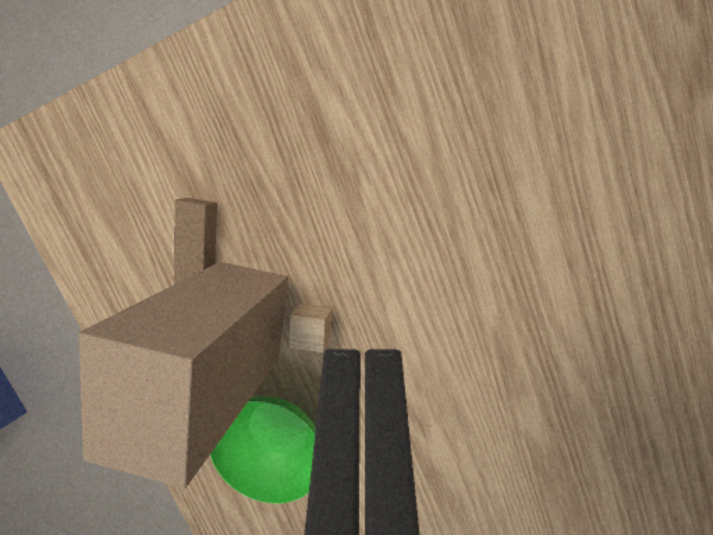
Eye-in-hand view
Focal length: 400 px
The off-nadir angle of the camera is 17 degrees.
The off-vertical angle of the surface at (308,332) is 90 degrees.
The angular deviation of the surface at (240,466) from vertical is 32 degrees.
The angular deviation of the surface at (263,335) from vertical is 0 degrees.
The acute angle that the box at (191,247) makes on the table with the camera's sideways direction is 82 degrees.
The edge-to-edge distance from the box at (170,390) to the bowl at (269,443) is 27 mm.
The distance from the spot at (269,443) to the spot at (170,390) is 296 mm.
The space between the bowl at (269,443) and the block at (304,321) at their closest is 69 mm.
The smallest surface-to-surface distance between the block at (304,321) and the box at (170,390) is 18 mm.
